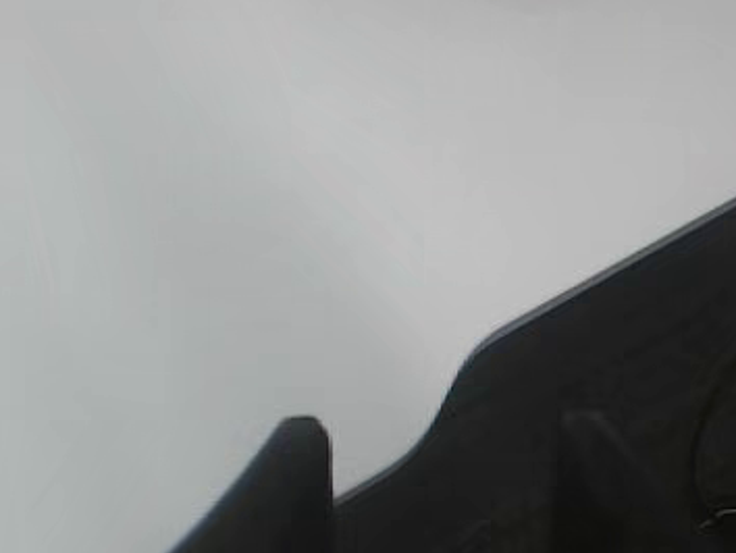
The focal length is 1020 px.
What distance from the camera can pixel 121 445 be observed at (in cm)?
40.2

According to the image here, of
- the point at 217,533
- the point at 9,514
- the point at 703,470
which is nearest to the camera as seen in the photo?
the point at 217,533

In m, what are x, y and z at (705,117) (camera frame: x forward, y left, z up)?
(0.454, -0.153, 0.072)

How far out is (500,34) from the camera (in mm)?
469

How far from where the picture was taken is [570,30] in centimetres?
46.9

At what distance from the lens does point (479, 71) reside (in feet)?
1.514

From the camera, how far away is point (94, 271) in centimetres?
42.6

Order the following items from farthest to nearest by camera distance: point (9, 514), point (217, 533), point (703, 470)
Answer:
point (703, 470)
point (9, 514)
point (217, 533)

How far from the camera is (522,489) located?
1158 mm

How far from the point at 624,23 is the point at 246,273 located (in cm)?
21.2

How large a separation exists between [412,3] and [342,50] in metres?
0.043

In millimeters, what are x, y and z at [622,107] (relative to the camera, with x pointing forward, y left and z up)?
(456, -116, 77)

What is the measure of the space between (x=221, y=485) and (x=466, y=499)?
2.605 ft

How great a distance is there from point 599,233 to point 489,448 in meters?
0.772

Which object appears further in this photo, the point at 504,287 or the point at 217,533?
the point at 504,287

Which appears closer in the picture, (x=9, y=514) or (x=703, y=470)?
(x=9, y=514)

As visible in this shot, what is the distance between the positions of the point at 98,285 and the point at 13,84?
105 millimetres

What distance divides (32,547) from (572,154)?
0.878 feet

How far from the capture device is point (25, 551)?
38.8cm

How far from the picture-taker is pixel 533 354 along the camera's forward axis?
3.970ft

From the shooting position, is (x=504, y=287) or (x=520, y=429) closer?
(x=504, y=287)

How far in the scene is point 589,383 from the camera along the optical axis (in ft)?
3.935

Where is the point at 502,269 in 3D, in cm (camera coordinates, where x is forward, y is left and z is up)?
(42.8, -5.6, 0.3)
